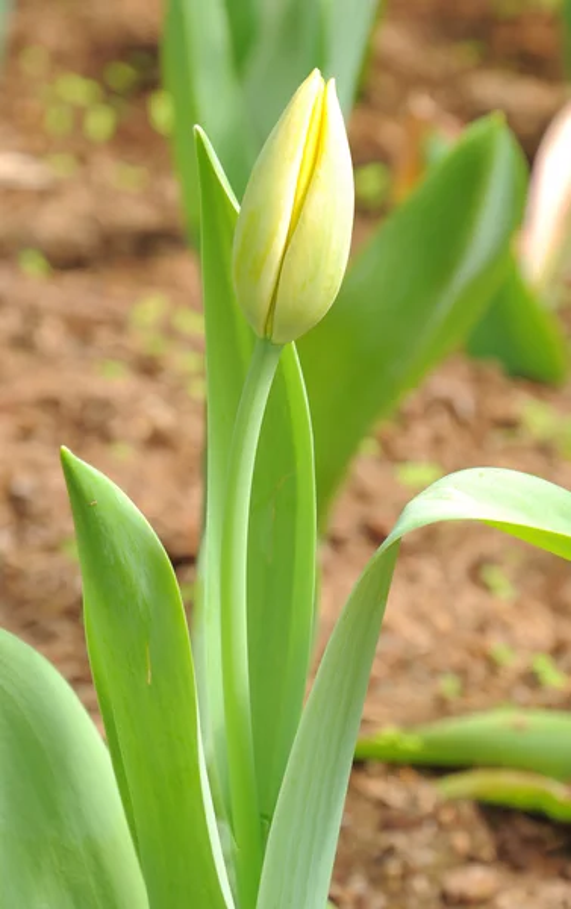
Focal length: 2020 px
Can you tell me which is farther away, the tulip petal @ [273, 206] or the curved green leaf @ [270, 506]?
the curved green leaf
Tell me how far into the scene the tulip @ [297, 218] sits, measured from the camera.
It's about 0.431 m away.
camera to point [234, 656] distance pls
The depth is 0.489 m.
